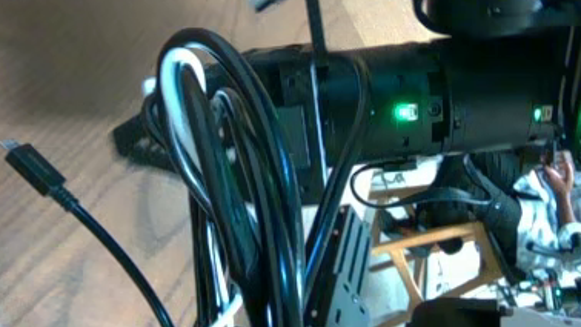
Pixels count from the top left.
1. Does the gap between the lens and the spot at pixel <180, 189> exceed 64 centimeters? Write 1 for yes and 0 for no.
0
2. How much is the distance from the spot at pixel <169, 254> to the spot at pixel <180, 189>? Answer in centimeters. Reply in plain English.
Measured point to point, the spot at pixel <169, 254> and the spot at pixel <180, 189> are 5.1 centimeters apart.
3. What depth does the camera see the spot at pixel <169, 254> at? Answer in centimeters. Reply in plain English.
The camera is separated from the spot at pixel <169, 254> by 34.4 centimeters.
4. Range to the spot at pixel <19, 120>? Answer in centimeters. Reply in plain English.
The distance between the lens and the spot at pixel <19, 120> is 27.7 centimeters.
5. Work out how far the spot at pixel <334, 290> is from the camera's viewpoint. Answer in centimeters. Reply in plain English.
Along the camera's viewing axis, the spot at pixel <334, 290> is 46.1 centimeters out.
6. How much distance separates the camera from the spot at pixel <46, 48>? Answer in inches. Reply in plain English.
The z-distance from the camera to the spot at pixel <46, 48> is 12.0 inches.
